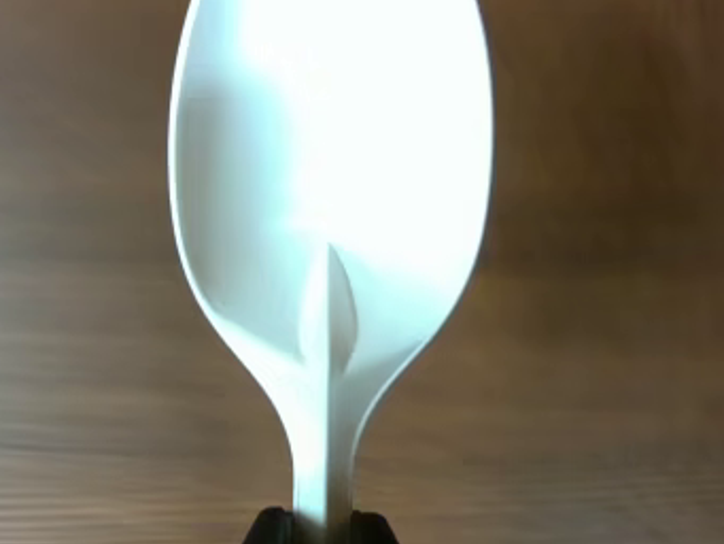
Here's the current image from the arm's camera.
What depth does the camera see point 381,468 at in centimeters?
Somewhere near 14.6 cm.
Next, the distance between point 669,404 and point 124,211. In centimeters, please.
It's about 12.3 cm.
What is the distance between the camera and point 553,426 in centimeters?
Looks like 14.8 cm.
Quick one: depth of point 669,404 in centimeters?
About 14.9 cm from the camera.
